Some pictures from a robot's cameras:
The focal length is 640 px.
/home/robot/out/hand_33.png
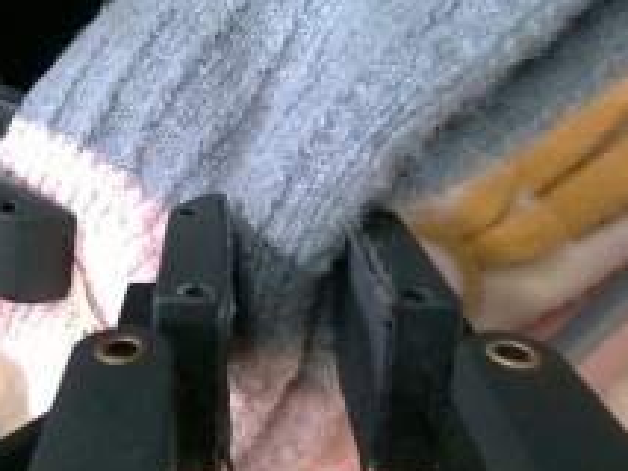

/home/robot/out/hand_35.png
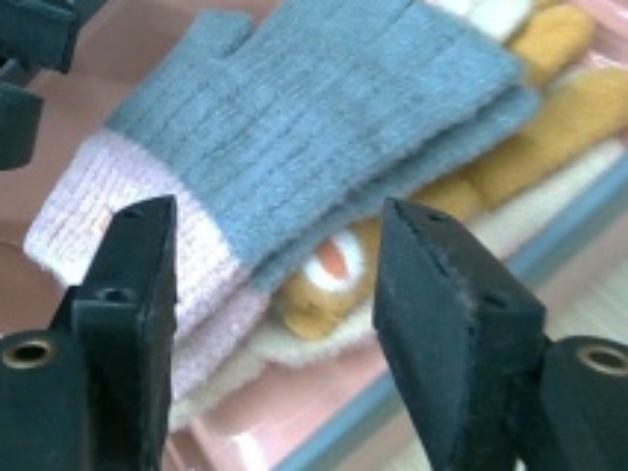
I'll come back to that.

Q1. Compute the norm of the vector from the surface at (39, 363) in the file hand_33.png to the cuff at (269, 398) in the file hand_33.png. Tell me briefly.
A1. About 65 mm, straight-line.

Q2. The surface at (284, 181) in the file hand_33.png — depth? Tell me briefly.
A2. The camera is 97 mm from the surface at (284, 181) in the file hand_33.png.

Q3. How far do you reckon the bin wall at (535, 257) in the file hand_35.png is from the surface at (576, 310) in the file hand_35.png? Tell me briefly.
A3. roughly 91 mm

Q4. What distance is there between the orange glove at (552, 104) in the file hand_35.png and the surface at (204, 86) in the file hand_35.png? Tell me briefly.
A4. roughly 114 mm

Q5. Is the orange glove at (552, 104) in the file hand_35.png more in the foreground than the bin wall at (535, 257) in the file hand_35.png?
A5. no

